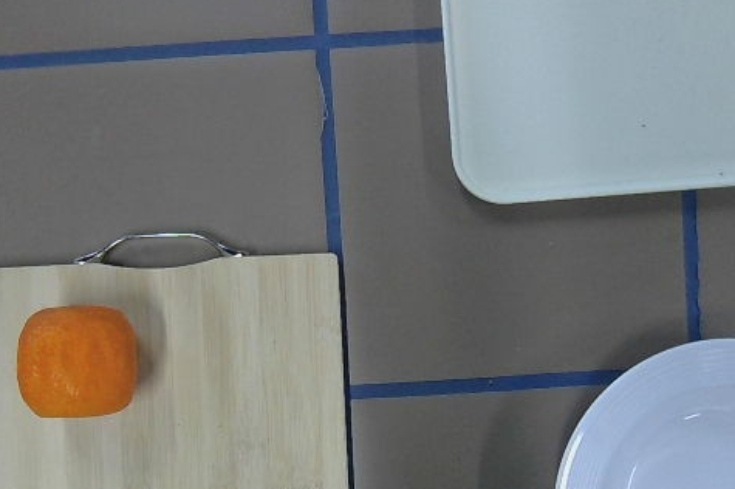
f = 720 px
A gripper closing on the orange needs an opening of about 6.7 cm.
